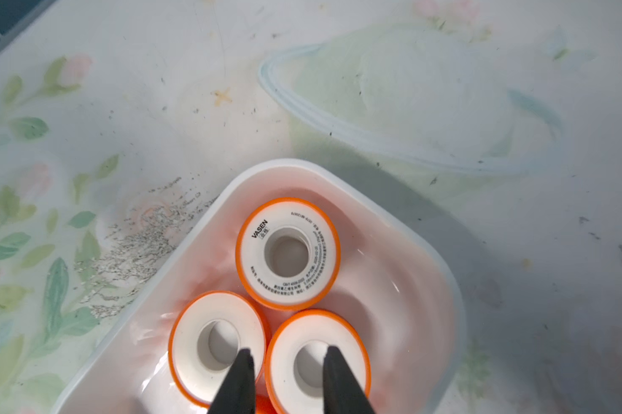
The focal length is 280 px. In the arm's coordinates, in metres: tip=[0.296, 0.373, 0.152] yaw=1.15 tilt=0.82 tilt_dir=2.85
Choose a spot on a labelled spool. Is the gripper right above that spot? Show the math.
Labelled spool: at (287, 246)
Going straight down, the gripper lands at: (302, 336)
Error right in the picture ≈ -0.012 m
Error up in the picture ≈ 0.057 m
Picture right, in the arm's axes = (cos(yaw), sin(yaw)) = (cos(1.15), sin(1.15)) = (0.408, 0.913)
Picture up, in the arm's axes = (-sin(yaw), cos(yaw)) = (-0.913, 0.408)
Move = error right × picture right + error up × picture up = -0.012 × (0.408, 0.913) + 0.057 × (-0.913, 0.408) = (-0.057, 0.012) m
Target = tip + move = (0.296, 0.373) + (-0.057, 0.012) = (0.239, 0.385) m
Distance to move = √((-0.057)² + 0.012²) = 0.058 m
Lined up (within 0.02 m)? 0.058 ≥ 0.02, so no
